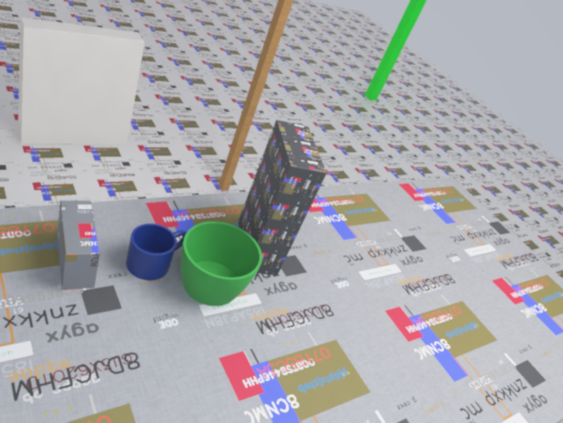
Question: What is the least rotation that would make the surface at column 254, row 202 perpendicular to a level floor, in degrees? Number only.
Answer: 0

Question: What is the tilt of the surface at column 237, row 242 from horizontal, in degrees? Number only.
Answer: 83

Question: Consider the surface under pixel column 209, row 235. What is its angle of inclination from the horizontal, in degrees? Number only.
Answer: 83

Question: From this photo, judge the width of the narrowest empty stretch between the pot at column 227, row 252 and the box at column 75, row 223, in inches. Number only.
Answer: 4.8

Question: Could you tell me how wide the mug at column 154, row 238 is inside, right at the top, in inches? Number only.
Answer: 2.5

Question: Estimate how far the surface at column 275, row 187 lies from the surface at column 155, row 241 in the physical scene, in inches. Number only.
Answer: 8.8

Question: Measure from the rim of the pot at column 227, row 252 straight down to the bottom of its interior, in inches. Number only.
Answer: 3.0

